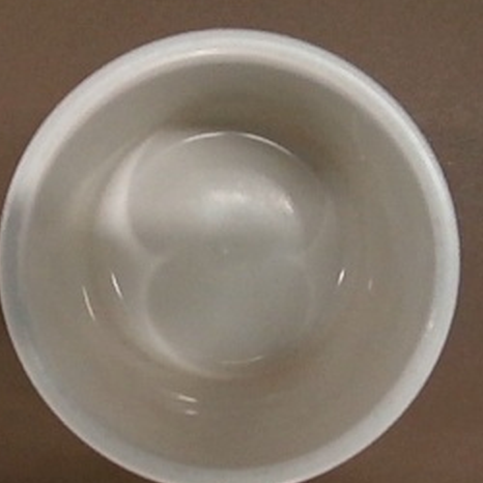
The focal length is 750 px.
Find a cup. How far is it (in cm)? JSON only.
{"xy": [227, 240], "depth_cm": 23.3}
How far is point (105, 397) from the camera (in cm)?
18.4
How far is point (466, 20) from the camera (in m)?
0.23
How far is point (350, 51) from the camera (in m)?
0.23
